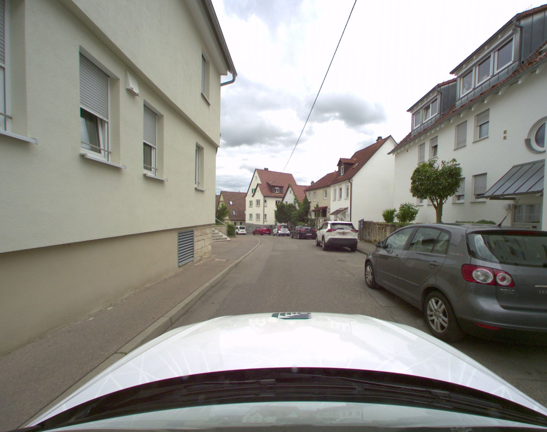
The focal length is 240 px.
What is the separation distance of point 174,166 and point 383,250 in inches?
213

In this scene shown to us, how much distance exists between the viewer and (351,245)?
1241 cm

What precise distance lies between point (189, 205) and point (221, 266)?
2.09 meters

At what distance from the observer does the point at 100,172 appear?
12.7 ft

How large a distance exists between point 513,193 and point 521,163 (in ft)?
6.52

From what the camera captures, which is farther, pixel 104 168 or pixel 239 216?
pixel 239 216

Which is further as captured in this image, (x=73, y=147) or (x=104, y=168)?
(x=104, y=168)

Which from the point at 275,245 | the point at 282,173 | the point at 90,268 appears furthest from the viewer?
the point at 282,173

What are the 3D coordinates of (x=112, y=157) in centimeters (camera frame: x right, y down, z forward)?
(-272, -98, 432)

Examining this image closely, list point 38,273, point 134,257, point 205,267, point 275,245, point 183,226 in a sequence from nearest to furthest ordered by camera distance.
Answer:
point 38,273 → point 134,257 → point 183,226 → point 205,267 → point 275,245

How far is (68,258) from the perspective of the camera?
11.1 ft

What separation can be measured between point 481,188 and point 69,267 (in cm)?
1405

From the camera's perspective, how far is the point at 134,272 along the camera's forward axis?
4.80 metres

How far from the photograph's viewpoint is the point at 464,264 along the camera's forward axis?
284 cm

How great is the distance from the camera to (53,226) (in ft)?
10.1

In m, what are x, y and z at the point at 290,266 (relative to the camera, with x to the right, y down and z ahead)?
(0.59, 1.70, 8.17)

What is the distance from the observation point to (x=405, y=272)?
154 inches

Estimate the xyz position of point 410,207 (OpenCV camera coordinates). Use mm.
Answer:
(8475, -524, 14377)

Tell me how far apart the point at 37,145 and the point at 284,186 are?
50805mm

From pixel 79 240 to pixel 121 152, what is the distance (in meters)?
1.69

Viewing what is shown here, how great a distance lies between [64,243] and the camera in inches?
127

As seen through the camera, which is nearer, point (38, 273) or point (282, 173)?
point (38, 273)

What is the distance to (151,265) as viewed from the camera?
17.7 ft
